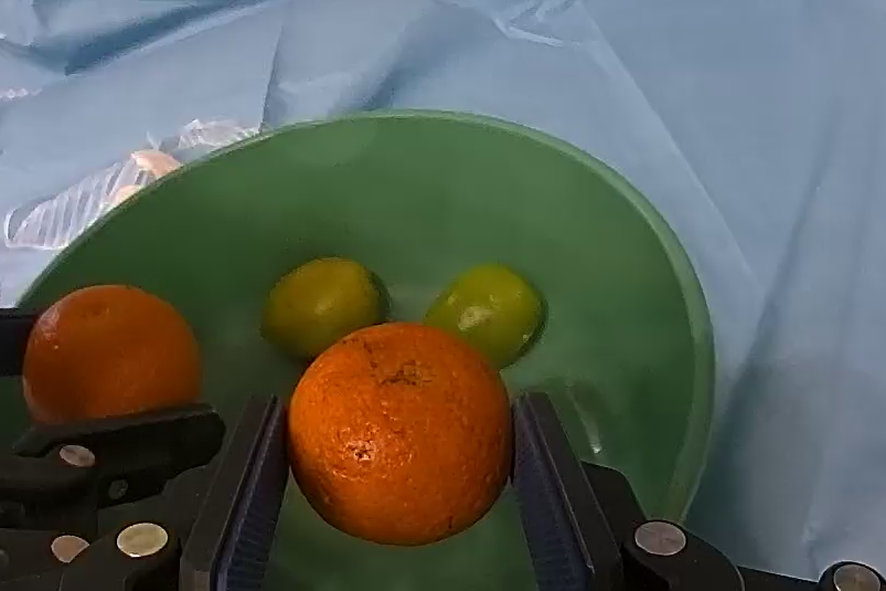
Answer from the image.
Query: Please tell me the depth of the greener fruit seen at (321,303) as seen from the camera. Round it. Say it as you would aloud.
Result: twenty-four centimetres
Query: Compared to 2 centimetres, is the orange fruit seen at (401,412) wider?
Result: yes
